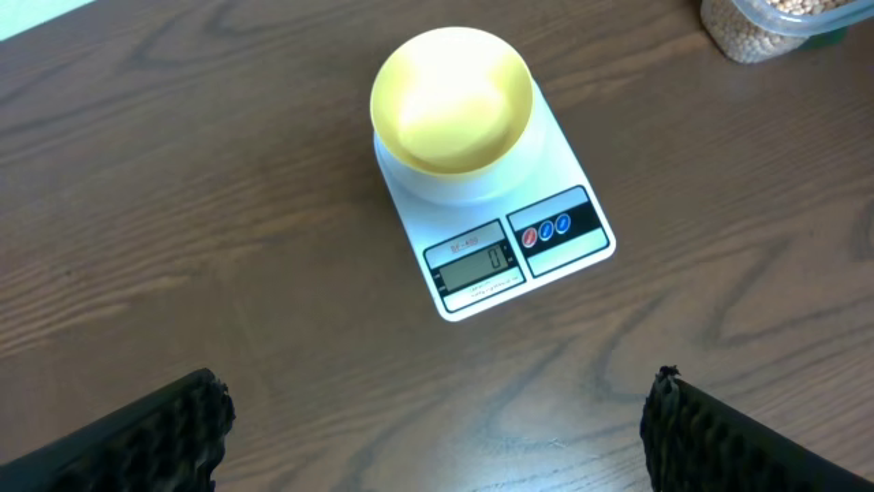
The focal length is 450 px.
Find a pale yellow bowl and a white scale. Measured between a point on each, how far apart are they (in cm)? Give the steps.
Pale yellow bowl: at (454, 86), depth ≈ 36.4 cm
White scale: at (499, 245), depth ≈ 35.6 cm
Offset across the image ≈ 13.5 cm
Depth offset = 36.4 - 35.6 = 0.8 cm
Distance = √(offset across the image² + depth offset²) = √(13.5² + 0.8²) = 13.5 cm
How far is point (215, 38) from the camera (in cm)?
45.7
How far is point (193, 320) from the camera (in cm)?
38.6
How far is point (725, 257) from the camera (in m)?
0.355
